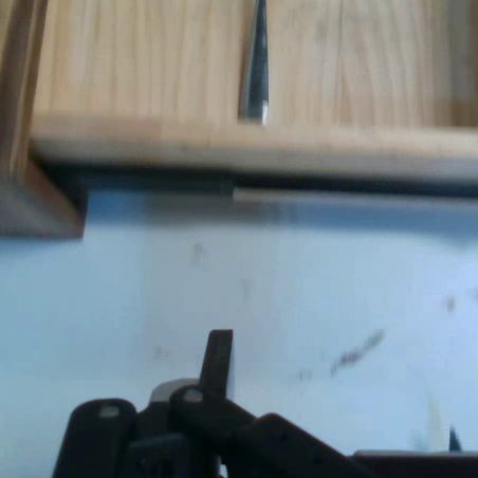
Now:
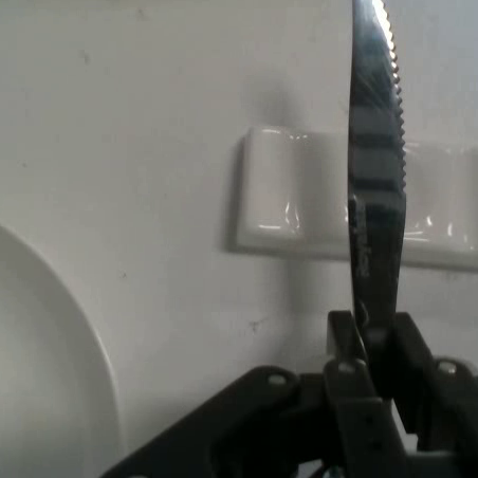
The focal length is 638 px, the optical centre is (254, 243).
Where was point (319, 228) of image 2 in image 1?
out of view
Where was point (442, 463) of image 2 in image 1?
on the gripper
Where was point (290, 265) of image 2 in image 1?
out of view
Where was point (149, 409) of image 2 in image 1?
out of view
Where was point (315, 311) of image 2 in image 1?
out of view
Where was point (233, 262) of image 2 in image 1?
out of view
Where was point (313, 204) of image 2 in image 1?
out of view
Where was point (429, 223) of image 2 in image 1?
out of view
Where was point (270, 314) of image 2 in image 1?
out of view
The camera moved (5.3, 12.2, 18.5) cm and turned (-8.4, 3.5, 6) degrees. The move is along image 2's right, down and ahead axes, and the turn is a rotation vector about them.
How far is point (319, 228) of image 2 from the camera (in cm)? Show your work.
Match in image 1: out of view, so can't triangulate
Depth: about 21.4 cm
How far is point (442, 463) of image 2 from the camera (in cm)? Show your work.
Match in image 1: it moves with the camera, so can't triangulate
Depth: about 10.8 cm
